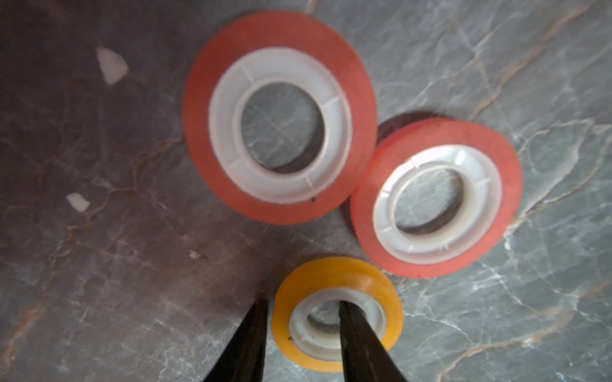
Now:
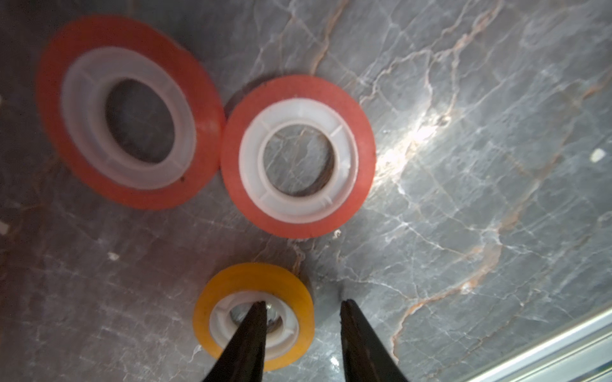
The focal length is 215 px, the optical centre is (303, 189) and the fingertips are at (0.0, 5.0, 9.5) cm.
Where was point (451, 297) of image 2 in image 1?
[511, 348]
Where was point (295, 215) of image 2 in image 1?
[407, 253]
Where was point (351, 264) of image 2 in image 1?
[431, 303]
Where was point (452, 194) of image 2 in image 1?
[552, 257]
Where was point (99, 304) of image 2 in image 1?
[161, 298]
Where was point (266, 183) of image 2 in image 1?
[392, 218]
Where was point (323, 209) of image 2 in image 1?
[437, 254]
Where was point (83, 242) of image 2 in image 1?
[166, 235]
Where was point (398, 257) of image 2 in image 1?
[478, 305]
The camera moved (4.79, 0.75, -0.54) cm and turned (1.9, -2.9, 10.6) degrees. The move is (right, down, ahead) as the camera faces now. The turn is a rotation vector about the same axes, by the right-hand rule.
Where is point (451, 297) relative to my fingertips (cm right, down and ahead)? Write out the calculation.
Same point in image 1: (511, 348)
Lens distortion: small
Corrected for the turn = (511, 348) rotated by (-1.9, 2.9, -10.6) degrees = (568, 323)
Disparity in x = 568 - 451 = 117 px
Pixels from centre = 568 - 303 = 265 px
Depth = (focal length × move right - pixels from centre × move ahead) / disparity = (215 × 4.79 - 265 × (-0.54)) / 117 = (1029.85 - (-143.1)) / 117 = 1172.95 / 117 = 10.0 cm
Right of the camera ≈ 6.9 cm
Down from the camera ≈ 4.7 cm
Offset = (right, down, depth) - fingertips = (6.9, 4.7, 10.0) - (0.0, 5.0, 9.5) = (6.9, -0.3, 0.5) cm
Between the fingers? no
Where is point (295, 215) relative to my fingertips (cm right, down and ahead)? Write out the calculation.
Same point in image 1: (407, 253)
Lens distortion: small
Corrected for the turn = (407, 253) rotated by (-1.9, 2.9, -10.6) degrees = (433, 241)
Disparity in x = 433 - 295 = 138 px
Pixels from centre = 433 - 303 = 130 px
Depth = (focal length × move right - pixels from centre × move ahead) / disparity = (215 × 4.79 - 130 × (-0.54)) / 138 = (1029.85 - (-70.2)) / 138 = 1100.05 / 138 = 8.0 cm
Right of the camera = (x - centre x) × depth / focal length = (295 - 303) × 8.0 / 215 = -0.3 cm
Down from the camera = (y - centre y) × depth / focal length = (215 - 189) × 8.0 / 215 = 1.0 cm
Offset = (right, down, depth) - fingertips = (-0.3, 1.0, 8.0) - (0.0, 5.0, 9.5) = (-0.3, -4.0, -1.5) cm
Between the fingers? no
